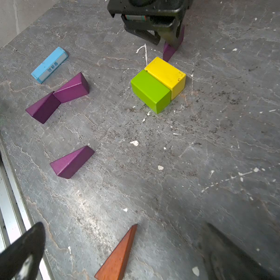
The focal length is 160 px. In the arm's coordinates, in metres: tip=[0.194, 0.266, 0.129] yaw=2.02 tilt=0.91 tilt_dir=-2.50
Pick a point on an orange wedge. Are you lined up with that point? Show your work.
Orange wedge: at (118, 256)
Going straight down, the gripper lands at: (148, 223)
Error right in the image ~ -0.030 m
Error up in the image ~ -0.030 m
Image right, in the arm's axes = (cos(yaw), sin(yaw)) = (cos(2.02), sin(2.02)) = (-0.434, 0.901)
Image up, in the arm's axes = (-sin(yaw), cos(yaw)) = (-0.901, -0.434)
Move = error right * image right + error up * image up = -0.030 * (-0.434, 0.901) + (-0.030) * (-0.901, -0.434) = (0.040, -0.014) m
Goal = tip + move = (0.194, 0.266) + (0.040, -0.014) = (0.234, 0.252) m
Length of the move = sqrt(0.040**2 + (-0.014)**2) = 0.042 m
Lined up (within 0.02 m)? 0.042 >= 0.02, so no
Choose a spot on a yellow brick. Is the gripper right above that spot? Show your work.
Yellow brick: at (164, 72)
Going straight down, the gripper lands at: (148, 223)
Error right in the image ~ 0.037 m
Error up in the image ~ 0.192 m
Image right, in the arm's axes = (cos(yaw), sin(yaw)) = (cos(2.02), sin(2.02)) = (-0.434, 0.901)
Image up, in the arm's axes = (-sin(yaw), cos(yaw)) = (-0.901, -0.434)
Move = error right * image right + error up * image up = 0.037 * (-0.434, 0.901) + 0.192 * (-0.901, -0.434) = (-0.189, -0.050) m
Goal = tip + move = (0.194, 0.266) + (-0.189, -0.050) = (0.005, 0.216) m
Length of the move = sqrt((-0.189)**2 + (-0.050)**2) = 0.196 m
Lined up (within 0.02 m)? 0.196 >= 0.02, so no
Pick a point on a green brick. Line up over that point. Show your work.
Green brick: at (150, 90)
Going straight down, the gripper lands at: (148, 223)
Error right in the image ~ 0.014 m
Error up in the image ~ 0.167 m
Image right, in the arm's axes = (cos(yaw), sin(yaw)) = (cos(2.02), sin(2.02)) = (-0.434, 0.901)
Image up, in the arm's axes = (-sin(yaw), cos(yaw)) = (-0.901, -0.434)
Move = error right * image right + error up * image up = 0.014 * (-0.434, 0.901) + 0.167 * (-0.901, -0.434) = (-0.157, -0.060) m
Goal = tip + move = (0.194, 0.266) + (-0.157, -0.060) = (0.037, 0.206) m
Length of the move = sqrt((-0.157)**2 + (-0.060)**2) = 0.168 m
Already lined up (within 0.02 m)? 0.168 >= 0.02, so no
